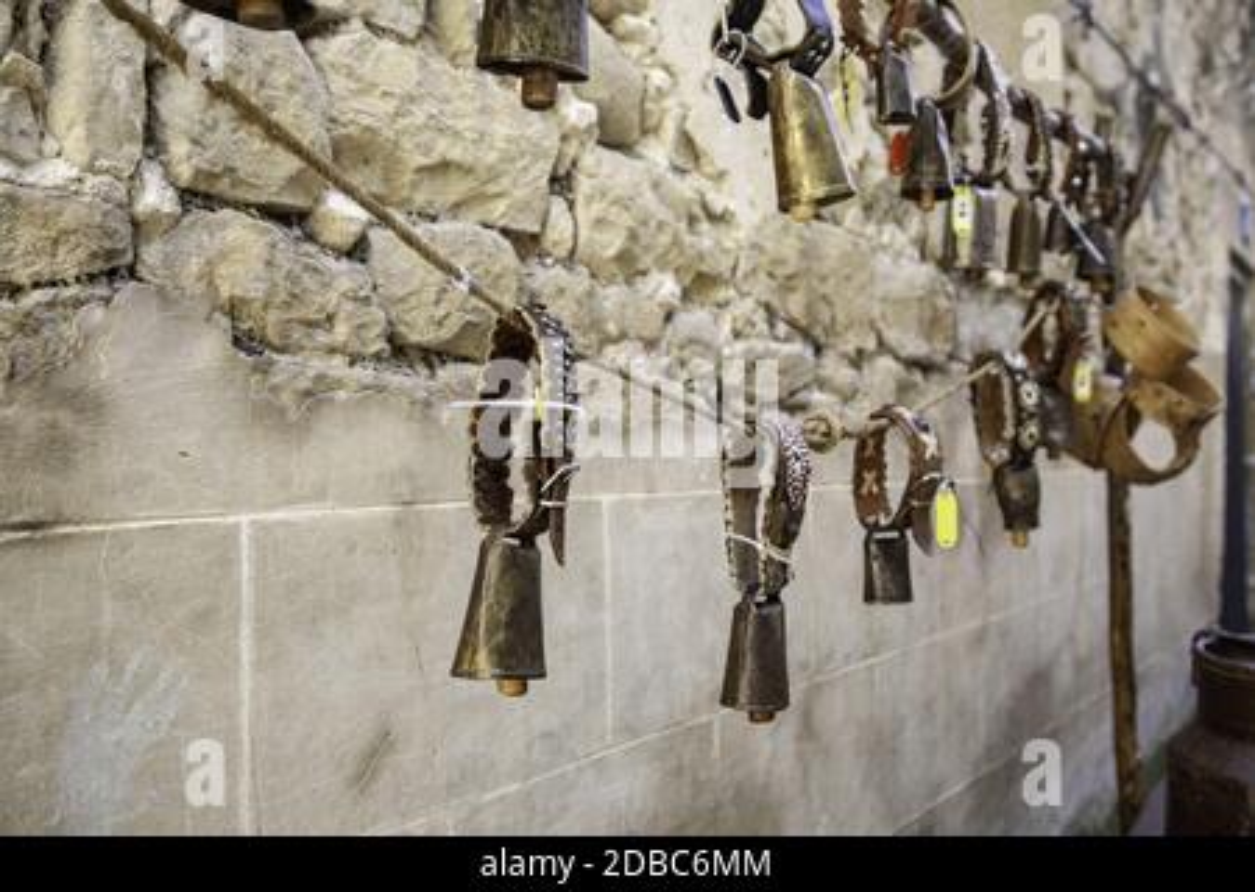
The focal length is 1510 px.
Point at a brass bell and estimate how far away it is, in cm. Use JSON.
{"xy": [503, 617], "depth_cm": 131.4}
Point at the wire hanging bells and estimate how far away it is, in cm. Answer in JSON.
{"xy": [495, 500], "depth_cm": 135.3}
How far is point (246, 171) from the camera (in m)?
1.443
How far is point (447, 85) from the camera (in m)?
1.631
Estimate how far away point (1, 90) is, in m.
1.286
